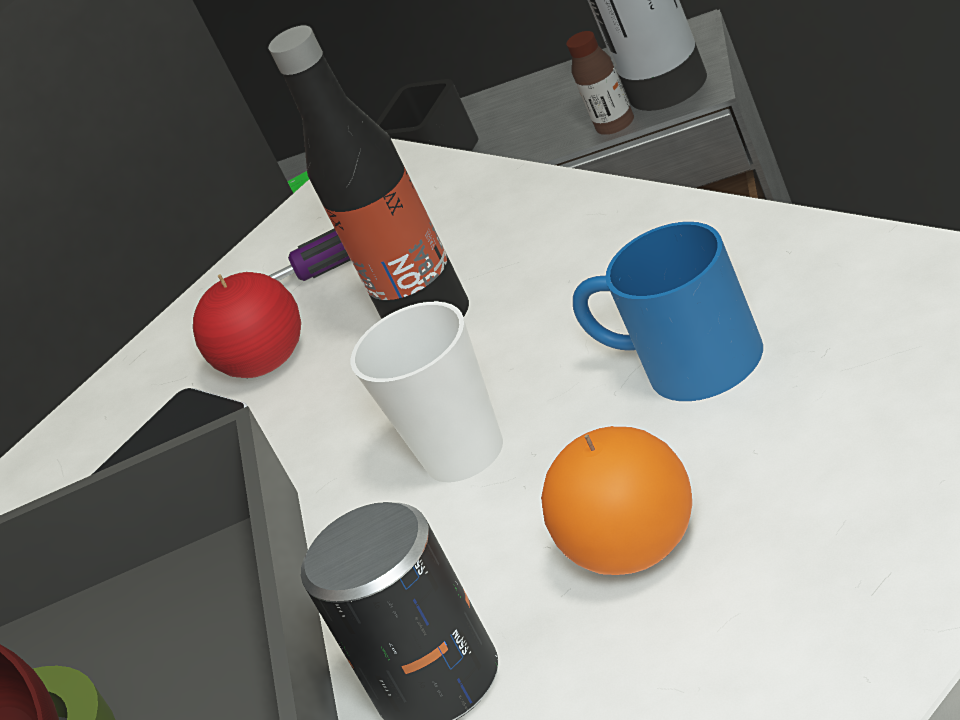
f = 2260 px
Estimate the distance that separates the can at (400, 613) and the bottle at (365, 186). Round it.
Answer:
About 0.4 metres
At what distance from the camera does pixel (159, 602) appear? Round it.
Answer:
About 1.4 metres
How far is the screwdriver at (315, 257) from me, looking through this camera? Round it.
Answer:
About 1.6 metres
How far from the camera would you say the cup at (434, 394) is? Round it.
Answer:
About 1.4 metres
What's the depth of the can at (400, 613) in this frame? Round it.
Answer:
About 1.2 metres
Camera distance of pixel (694, 165)? Round it.
Answer:
About 2.4 metres
